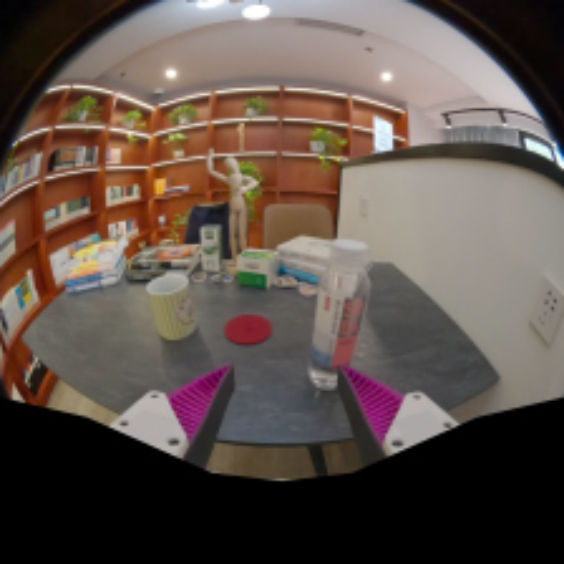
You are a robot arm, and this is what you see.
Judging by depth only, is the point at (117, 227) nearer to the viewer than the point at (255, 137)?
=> yes
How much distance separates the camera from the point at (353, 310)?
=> 21.1 centimeters
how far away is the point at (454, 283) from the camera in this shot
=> 41.2 centimeters
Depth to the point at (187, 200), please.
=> 238.7 centimeters
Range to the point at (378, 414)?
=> 8.4 centimeters
